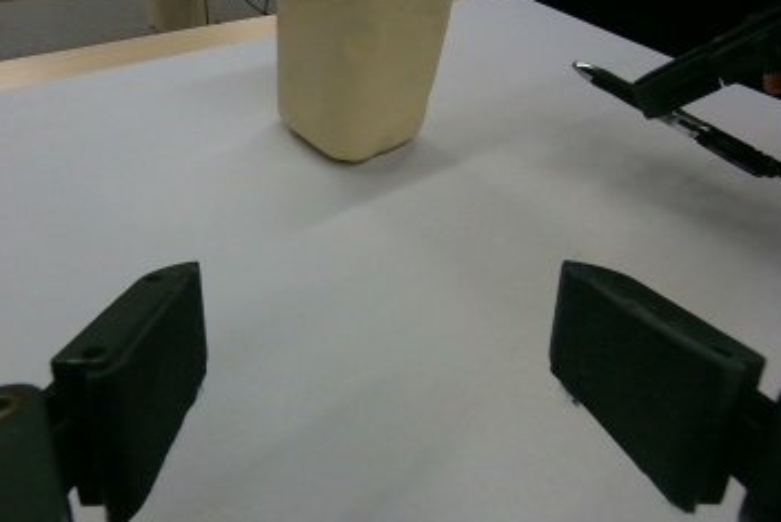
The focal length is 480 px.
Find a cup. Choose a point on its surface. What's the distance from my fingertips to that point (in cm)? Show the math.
Where the fingertips would meet: pixel (382, 287), depth ~ 11.4 cm
Cup: pixel (360, 65), depth ~ 26.4 cm
Ahead = object depth - fingertip depth = 26.4 - 11.4 = 15.0 cm
Right of the fingertips ~ 0.1 cm
Down from the fingertips ~ -11.2 cm
Straight-line distance = sqrt(ahead**2 + right**2 + down**2) = sqrt(15.0**2 + 0.1**2 + (-11.2)**2) = 18.7 cm
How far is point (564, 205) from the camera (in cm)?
31.5
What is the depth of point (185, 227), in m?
0.267
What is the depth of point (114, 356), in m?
0.065
